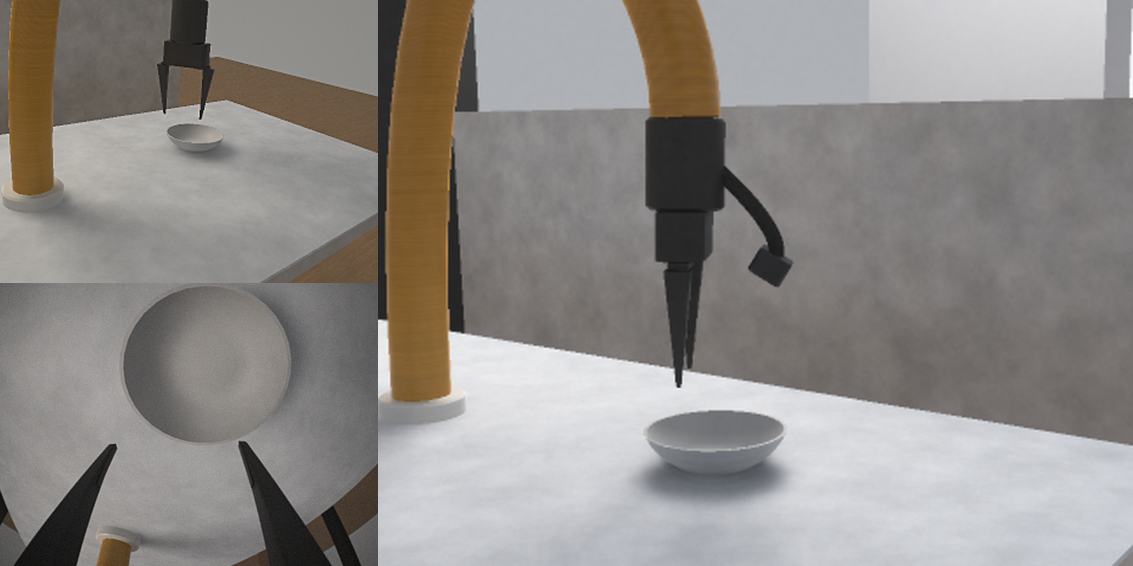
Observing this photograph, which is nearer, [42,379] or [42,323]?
[42,323]

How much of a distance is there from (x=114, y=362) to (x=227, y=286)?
11.2 cm

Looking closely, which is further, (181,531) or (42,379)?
(181,531)

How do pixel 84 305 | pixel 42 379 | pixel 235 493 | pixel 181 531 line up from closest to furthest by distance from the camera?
pixel 84 305, pixel 42 379, pixel 235 493, pixel 181 531

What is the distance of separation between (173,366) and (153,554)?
425 millimetres

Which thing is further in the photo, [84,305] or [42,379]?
[42,379]

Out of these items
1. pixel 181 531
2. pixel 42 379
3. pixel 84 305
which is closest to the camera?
pixel 84 305

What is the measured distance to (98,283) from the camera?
11.9cm

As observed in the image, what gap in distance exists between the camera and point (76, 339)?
0.470 feet

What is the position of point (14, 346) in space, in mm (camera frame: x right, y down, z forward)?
(-186, -83, 138)

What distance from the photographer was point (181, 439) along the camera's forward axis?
6.41 inches

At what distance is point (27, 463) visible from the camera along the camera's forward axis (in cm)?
22.9

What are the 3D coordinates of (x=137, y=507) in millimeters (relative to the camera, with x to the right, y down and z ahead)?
(-78, 126, 272)

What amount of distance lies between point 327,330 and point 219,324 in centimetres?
10.7

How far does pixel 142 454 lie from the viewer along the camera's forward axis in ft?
0.701

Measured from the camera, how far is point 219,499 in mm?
262

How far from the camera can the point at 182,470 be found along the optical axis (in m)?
0.228

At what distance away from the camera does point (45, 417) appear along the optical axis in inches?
7.31

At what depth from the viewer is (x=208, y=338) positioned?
14.5cm

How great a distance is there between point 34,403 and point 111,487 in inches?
5.88

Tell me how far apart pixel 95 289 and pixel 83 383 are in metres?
0.088

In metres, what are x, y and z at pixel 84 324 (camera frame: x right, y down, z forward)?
(-0.091, -0.086, 0.137)

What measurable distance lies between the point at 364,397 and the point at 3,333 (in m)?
0.431
